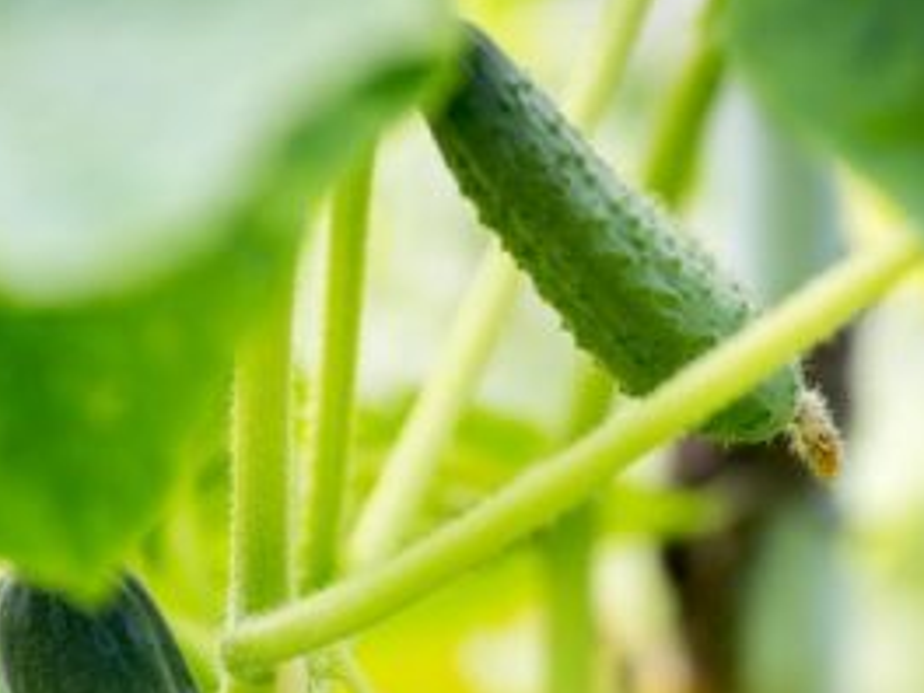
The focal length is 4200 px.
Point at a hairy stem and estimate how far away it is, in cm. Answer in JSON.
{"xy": [572, 467], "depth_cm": 55.3}
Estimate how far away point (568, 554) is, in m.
0.79
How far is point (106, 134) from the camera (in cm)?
43.9
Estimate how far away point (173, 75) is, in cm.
44.0
